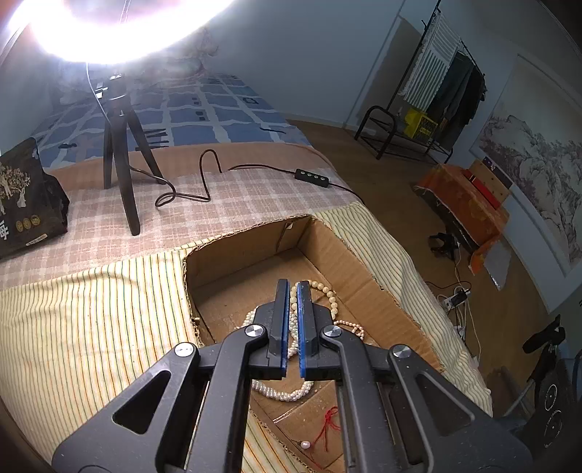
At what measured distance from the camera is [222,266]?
22.6cm

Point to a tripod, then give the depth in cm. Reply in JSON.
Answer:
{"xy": [120, 152], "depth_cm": 19.9}

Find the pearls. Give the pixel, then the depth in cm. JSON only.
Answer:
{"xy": [284, 395], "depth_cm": 16.9}

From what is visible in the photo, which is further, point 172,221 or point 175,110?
point 175,110

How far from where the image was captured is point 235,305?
0.222 m

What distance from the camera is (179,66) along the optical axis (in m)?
0.662

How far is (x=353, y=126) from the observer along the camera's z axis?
6.549ft

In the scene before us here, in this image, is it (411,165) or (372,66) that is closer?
(372,66)

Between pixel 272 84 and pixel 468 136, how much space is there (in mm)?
2629

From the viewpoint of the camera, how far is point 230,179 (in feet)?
1.226

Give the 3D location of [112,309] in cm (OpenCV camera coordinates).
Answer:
(-18.9, 8.4, 16.9)

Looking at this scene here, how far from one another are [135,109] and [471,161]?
3.417 meters

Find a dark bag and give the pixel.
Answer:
[25,204]

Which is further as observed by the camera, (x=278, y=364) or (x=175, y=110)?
(x=175, y=110)

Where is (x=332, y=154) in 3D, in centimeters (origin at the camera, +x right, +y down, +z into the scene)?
(28.0, -50.9, 145.2)

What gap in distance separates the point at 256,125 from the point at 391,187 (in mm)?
1105

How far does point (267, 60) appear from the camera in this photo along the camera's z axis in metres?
1.225

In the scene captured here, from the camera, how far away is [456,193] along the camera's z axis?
120.2 cm

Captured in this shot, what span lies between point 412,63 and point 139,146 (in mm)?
1886

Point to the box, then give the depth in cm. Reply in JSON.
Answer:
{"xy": [360, 291], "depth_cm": 24.5}

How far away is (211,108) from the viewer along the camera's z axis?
635mm
